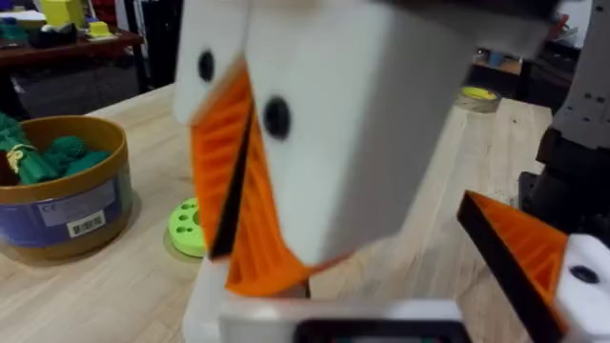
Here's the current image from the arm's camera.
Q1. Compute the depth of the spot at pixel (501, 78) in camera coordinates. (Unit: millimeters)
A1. Depth: 1813 mm.

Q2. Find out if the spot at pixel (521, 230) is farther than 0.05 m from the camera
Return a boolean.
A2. True

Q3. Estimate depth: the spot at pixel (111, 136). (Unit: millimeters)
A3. Roughly 394 mm from the viewpoint.

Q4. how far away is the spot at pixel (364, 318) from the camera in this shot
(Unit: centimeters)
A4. About 9.2 cm.

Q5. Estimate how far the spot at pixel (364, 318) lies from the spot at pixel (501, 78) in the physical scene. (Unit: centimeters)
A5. approx 207.6 cm

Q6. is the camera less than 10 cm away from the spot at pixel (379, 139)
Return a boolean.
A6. True

